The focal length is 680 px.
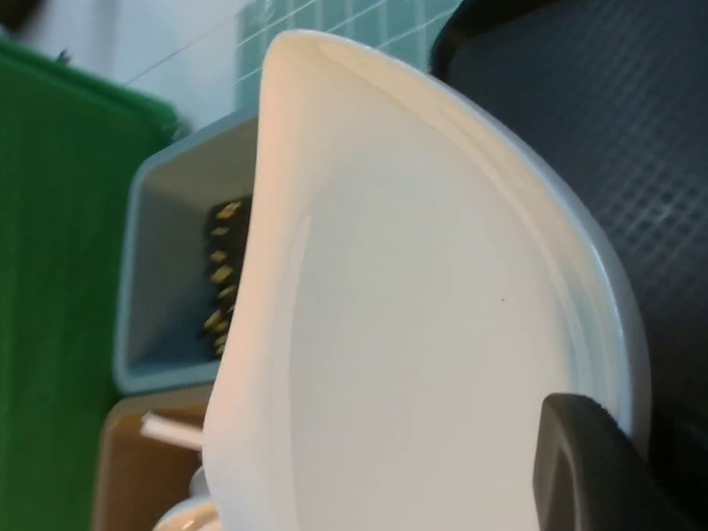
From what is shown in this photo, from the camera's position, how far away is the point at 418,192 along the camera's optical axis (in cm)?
15.9

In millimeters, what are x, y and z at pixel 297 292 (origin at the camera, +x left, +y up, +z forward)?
(15, -7, 185)

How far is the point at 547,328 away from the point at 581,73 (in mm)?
410

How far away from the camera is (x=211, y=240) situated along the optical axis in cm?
67.3

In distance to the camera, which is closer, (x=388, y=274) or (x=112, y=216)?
(x=388, y=274)

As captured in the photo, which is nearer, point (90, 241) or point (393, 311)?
point (393, 311)

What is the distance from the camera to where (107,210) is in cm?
63.2

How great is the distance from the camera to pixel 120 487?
1.877ft

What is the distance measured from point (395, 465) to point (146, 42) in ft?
3.046

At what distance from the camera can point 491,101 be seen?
0.537 meters

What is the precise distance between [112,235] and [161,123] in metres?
0.134

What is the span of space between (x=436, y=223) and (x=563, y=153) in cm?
35.9

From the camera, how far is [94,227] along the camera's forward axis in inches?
24.36

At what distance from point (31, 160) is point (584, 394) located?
574 mm

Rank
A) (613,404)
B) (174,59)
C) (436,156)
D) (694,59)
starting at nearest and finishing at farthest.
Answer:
1. (613,404)
2. (436,156)
3. (694,59)
4. (174,59)

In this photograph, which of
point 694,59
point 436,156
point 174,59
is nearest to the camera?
point 436,156

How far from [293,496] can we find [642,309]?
31.1 centimetres

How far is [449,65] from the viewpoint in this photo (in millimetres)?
574

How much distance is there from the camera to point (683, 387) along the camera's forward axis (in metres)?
0.396

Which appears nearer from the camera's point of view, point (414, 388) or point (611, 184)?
point (414, 388)

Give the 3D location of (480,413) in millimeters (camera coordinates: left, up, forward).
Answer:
(-27, -31, 143)

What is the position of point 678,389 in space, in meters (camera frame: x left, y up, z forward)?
(-0.187, -0.072, 0.397)

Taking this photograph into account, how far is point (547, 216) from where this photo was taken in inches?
5.08
